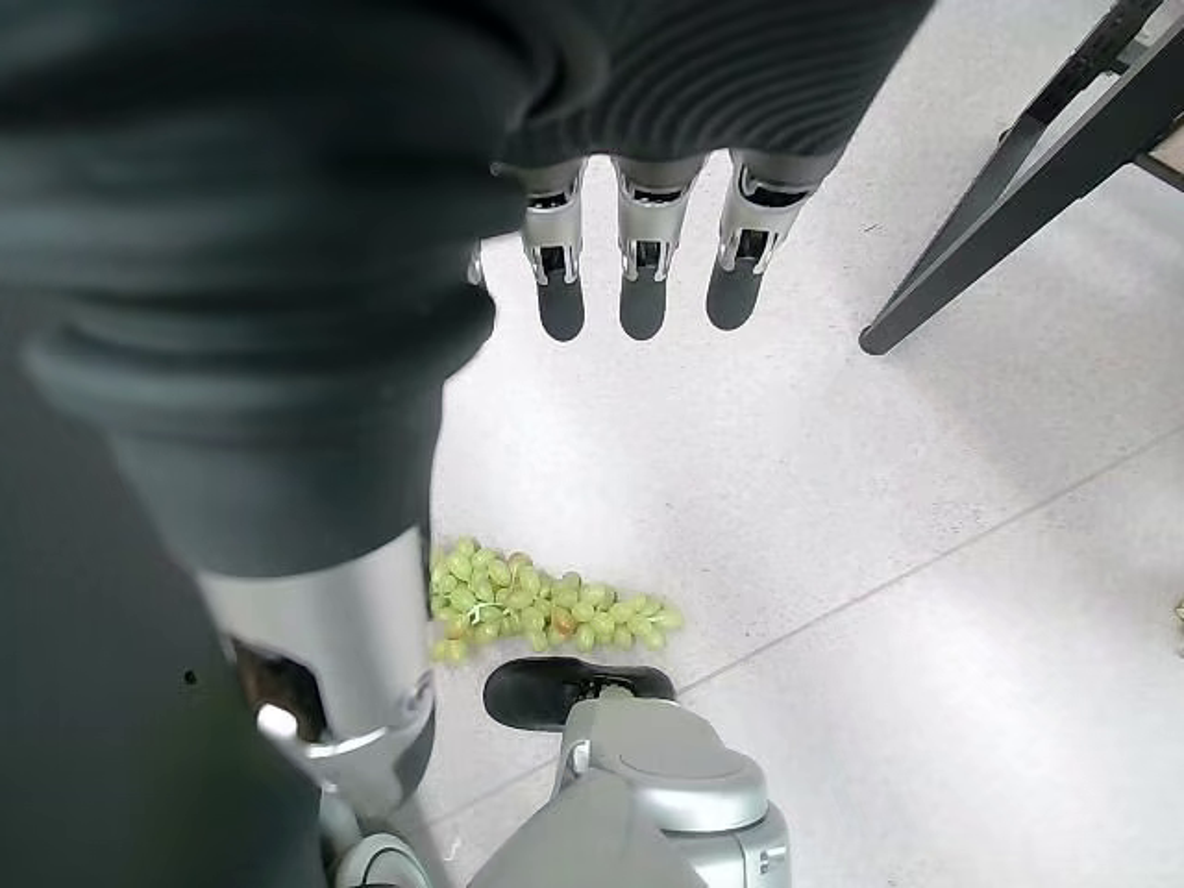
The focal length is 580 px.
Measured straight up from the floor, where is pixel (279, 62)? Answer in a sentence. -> Its height is 59.7cm.
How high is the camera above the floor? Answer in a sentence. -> It's 62.9cm up.
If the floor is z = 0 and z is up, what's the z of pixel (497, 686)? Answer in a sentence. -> Its height is 2.4cm.
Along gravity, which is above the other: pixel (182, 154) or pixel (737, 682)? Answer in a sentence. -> Pixel (182, 154) is higher.
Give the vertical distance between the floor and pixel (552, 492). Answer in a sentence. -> It's 0.0cm up.
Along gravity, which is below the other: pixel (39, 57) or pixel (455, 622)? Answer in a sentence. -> Pixel (455, 622) is lower.
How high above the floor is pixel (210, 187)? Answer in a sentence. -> It's 59.4cm up.
